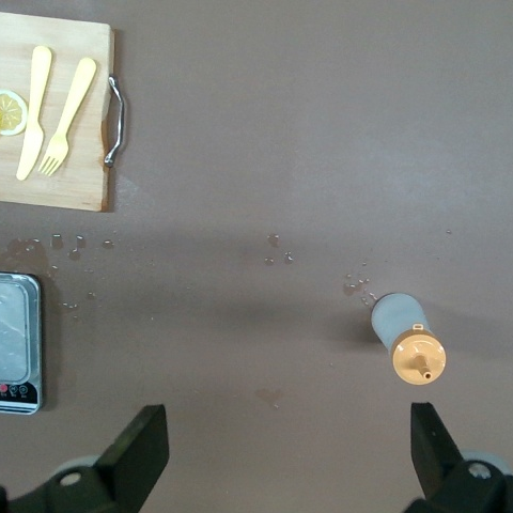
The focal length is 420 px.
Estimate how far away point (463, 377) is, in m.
0.576
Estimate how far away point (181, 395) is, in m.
0.600
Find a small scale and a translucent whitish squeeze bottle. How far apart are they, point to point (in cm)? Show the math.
Small scale: at (8, 341), depth ≈ 56.5 cm
Translucent whitish squeeze bottle: at (399, 321), depth ≈ 46.7 cm
Gap in the image plane ≈ 52.1 cm
Depth gap = 56.5 − 46.7 = 9.8 cm
Distance = √(gap in the image plane² + depth gap²) = √(52.1² + 9.8²) = 53.0 cm
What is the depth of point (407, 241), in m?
0.557
